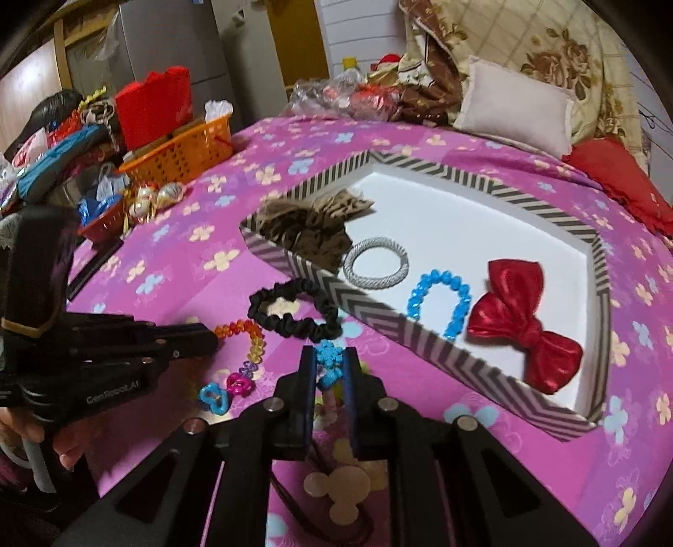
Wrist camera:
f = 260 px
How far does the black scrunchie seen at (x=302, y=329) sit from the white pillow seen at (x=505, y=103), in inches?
About 35.1 in.

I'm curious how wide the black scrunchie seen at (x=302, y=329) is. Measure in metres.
My estimate is 0.044 m.

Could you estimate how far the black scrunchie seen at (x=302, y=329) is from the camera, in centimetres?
Looks like 17.6 cm.

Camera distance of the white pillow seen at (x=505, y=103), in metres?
About 0.492 m.

